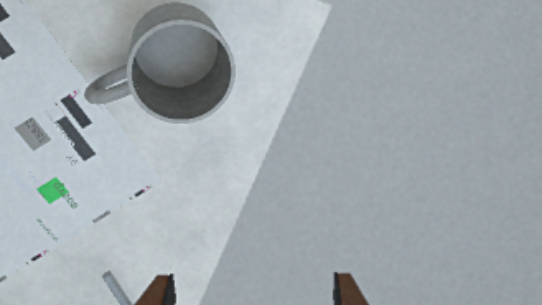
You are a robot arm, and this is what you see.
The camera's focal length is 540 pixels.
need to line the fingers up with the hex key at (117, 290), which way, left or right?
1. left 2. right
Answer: 1
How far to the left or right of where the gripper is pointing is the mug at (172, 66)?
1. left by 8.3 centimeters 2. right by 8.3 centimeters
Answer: 1
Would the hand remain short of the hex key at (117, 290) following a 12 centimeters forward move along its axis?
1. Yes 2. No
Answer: 1
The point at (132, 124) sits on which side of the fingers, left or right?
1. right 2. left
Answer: 2
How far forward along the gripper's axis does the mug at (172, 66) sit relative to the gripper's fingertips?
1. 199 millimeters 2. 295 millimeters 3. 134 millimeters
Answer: 2
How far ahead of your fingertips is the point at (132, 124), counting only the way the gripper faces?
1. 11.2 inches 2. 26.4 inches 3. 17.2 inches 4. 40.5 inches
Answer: 1
